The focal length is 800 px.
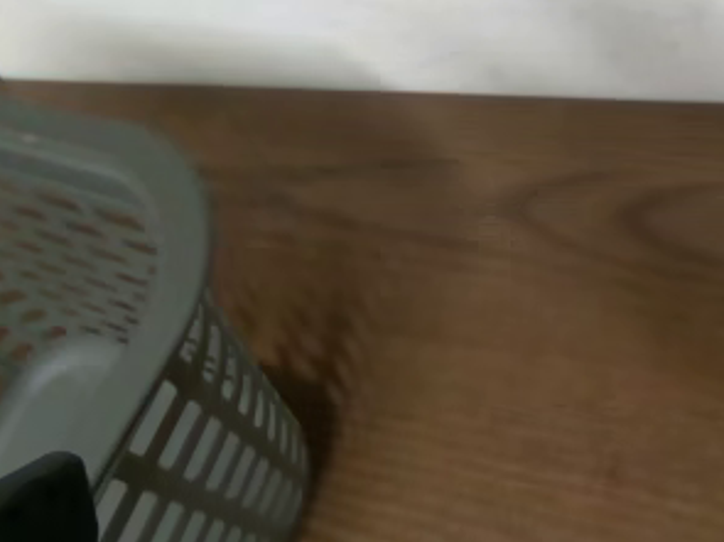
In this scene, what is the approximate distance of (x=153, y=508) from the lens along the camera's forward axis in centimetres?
31.7

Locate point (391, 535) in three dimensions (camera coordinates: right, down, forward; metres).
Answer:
(0.020, 0.159, 0.494)

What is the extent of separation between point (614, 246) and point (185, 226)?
0.343m

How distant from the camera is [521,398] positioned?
0.508 m

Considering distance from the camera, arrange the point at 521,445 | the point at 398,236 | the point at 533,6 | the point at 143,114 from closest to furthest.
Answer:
the point at 521,445 < the point at 533,6 < the point at 398,236 < the point at 143,114

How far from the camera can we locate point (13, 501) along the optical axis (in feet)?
0.301

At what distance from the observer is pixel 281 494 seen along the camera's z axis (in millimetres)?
443

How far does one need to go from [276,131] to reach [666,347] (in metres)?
0.356

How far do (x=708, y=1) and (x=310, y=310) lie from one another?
34.3cm

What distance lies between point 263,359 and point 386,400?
0.315ft

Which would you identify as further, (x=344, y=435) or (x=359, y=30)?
(x=359, y=30)

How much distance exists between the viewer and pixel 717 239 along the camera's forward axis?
1.685ft

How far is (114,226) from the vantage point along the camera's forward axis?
14.11 inches

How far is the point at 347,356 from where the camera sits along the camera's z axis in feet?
1.824

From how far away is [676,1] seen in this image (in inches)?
19.27

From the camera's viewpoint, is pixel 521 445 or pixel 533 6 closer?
pixel 521 445

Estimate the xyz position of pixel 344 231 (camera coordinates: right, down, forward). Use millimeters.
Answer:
(-11, -30, 603)

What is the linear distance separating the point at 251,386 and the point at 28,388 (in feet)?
0.846

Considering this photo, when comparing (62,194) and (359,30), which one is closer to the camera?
(62,194)

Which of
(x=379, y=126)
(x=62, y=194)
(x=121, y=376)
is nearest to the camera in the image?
(x=121, y=376)

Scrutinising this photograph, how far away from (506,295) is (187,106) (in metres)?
0.340

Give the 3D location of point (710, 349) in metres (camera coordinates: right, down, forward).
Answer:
(0.220, 0.050, 0.484)

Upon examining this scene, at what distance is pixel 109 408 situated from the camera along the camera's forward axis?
0.855 feet
